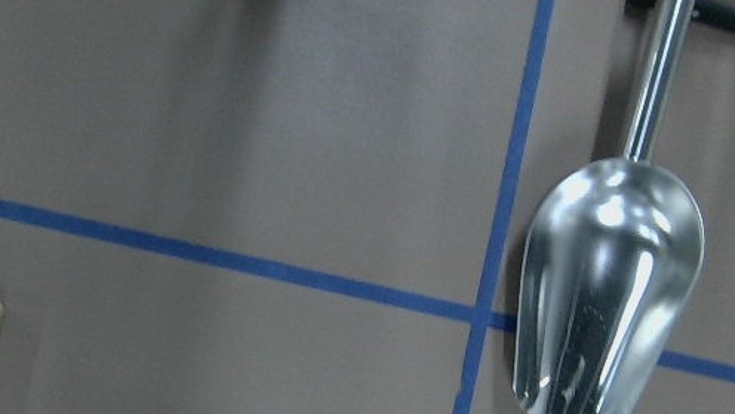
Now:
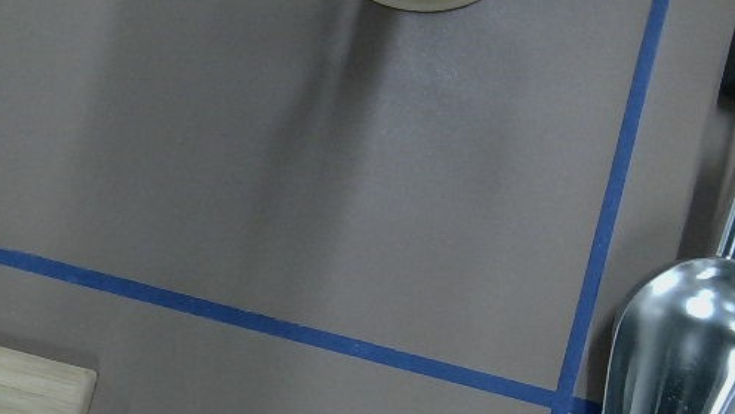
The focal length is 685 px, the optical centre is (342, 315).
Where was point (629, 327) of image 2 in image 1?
[540, 235]
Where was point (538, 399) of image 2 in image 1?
[457, 315]
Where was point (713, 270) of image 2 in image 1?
[622, 175]
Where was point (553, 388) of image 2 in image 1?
[472, 302]
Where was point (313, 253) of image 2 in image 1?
[224, 174]
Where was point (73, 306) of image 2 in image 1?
out of view
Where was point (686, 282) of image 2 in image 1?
[597, 189]
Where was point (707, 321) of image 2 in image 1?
[618, 228]
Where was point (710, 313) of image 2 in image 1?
[620, 220]
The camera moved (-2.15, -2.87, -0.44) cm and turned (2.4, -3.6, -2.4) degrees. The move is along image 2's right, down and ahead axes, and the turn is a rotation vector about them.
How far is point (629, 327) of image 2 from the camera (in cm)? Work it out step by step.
Match in image 1: (540, 235)
Lens distortion: small
Without the rotation = (540, 235) rotated by (-2.4, 3.6, 2.4) degrees = (589, 272)
Parallax in y = 272 − 327 = -55 px
Pixels from centre = 272 − 315 = -43 px
Depth = (focal length × move down − pixels from centre × move ahead) / parallax = (685 × (-2.87) − (-43) × (-0.44)) / (-55) = (-1965.95 − 18.92) / (-55) = -1984.87 / (-55) = 36.1 cm
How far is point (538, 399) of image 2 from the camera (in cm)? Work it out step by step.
Match in image 1: (457, 315)
Lens distortion: small
Without the rotation = (457, 315) rotated by (-2.4, 3.6, 2.4) degrees = (501, 350)
Parallax in y = 350 − 399 = -49 px
Pixels from centre = 350 − 315 = 35 px
Depth = (focal length × move down − pixels from centre × move ahead) / parallax = (685 × (-2.87) − 35 × (-0.44)) / (-49) = (-1965.95 − (-15.4)) / (-49) = -1950.55 / (-49) = 39.8 cm
